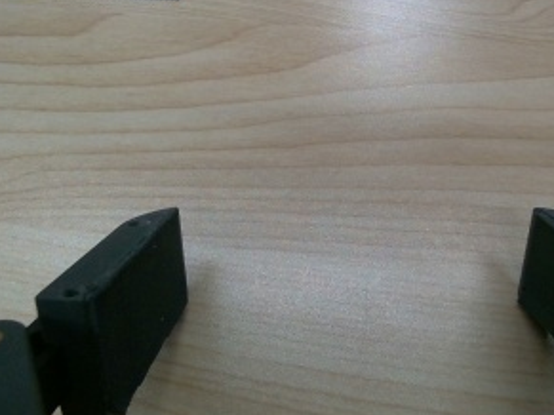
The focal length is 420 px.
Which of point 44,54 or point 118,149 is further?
point 44,54

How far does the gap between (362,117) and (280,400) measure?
0.268 ft

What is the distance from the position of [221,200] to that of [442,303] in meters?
0.06

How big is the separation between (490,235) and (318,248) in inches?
1.78

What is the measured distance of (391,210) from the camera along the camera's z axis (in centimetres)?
10.9

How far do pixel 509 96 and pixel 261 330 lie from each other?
0.338ft

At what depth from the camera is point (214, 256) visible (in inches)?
4.26

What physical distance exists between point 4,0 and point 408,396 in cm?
19.3

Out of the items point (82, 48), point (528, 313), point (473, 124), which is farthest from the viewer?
point (82, 48)

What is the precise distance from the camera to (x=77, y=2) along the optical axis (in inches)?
6.35

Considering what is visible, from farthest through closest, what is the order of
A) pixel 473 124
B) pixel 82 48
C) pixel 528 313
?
pixel 82 48 > pixel 473 124 > pixel 528 313

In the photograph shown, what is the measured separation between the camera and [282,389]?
0.09m

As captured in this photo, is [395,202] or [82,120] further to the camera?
[82,120]

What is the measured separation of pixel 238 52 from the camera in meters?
0.14

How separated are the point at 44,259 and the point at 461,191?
0.11 meters

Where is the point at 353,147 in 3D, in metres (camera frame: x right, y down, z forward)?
(0.023, -0.018, 0.120)

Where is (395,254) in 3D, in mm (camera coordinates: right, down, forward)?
(30, 12, 104)

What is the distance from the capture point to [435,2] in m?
0.15

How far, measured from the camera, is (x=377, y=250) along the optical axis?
104 mm

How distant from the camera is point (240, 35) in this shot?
0.15m

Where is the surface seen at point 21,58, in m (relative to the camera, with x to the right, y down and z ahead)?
(-0.086, -0.051, 0.149)

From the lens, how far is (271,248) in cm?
10.8

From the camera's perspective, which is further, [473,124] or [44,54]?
[44,54]
